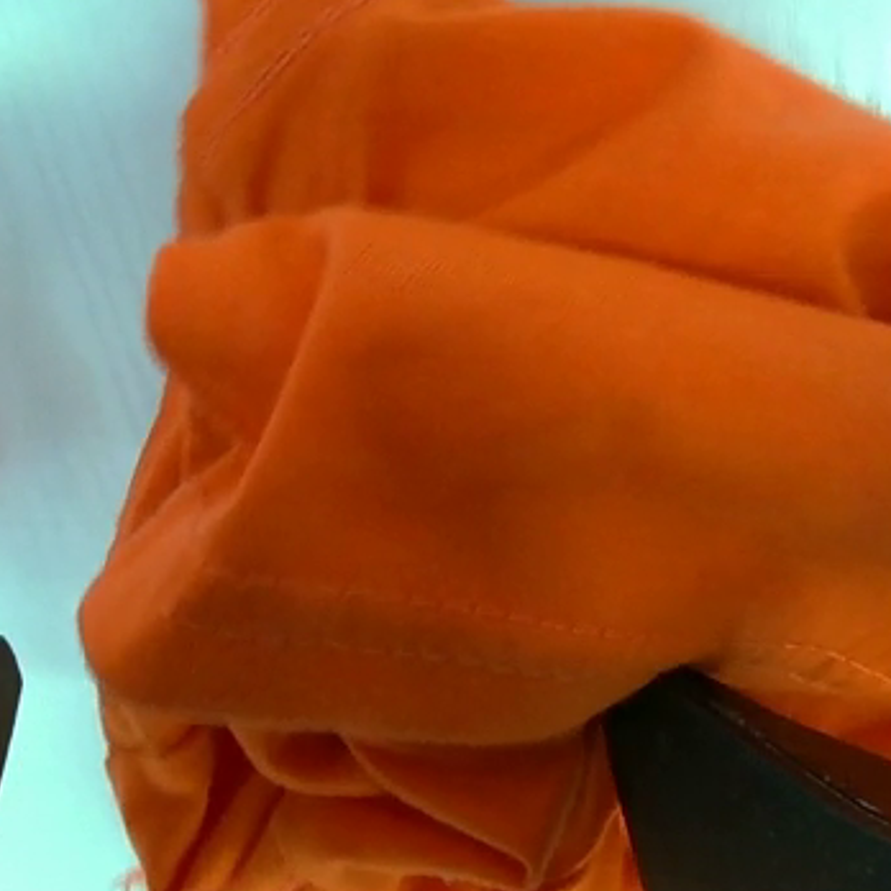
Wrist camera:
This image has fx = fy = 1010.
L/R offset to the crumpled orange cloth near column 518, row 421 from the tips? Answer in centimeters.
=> right by 2.2 cm
